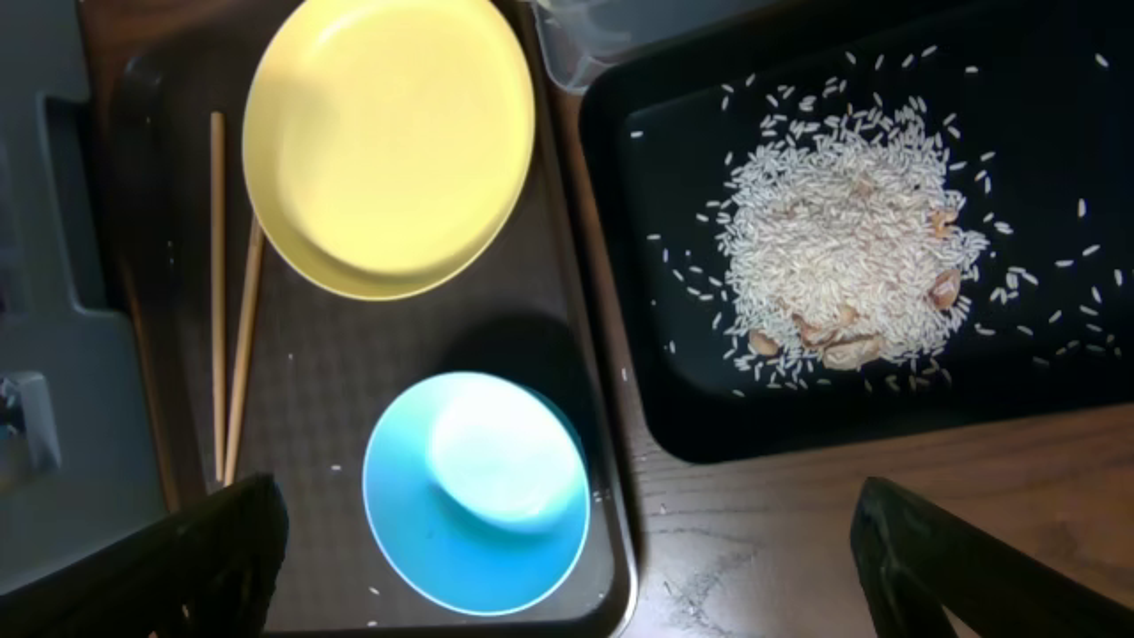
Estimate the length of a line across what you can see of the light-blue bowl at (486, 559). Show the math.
Real span ≈ 11.6 cm
Edge pixels: (364, 494), (589, 494)
Span in pixels = 589 - 364 = 225 px
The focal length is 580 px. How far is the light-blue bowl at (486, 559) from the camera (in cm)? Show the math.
Depth = focal length · real span / span in pixels = 580 · 11.6 / 225 = 29.9 cm
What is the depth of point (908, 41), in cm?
26.2
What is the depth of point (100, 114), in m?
0.400
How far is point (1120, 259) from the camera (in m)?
0.242
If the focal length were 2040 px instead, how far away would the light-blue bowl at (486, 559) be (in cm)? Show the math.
Depth = focal length · real span / span in pixels = 2040 · 11.6 / 225 = 105.2 cm
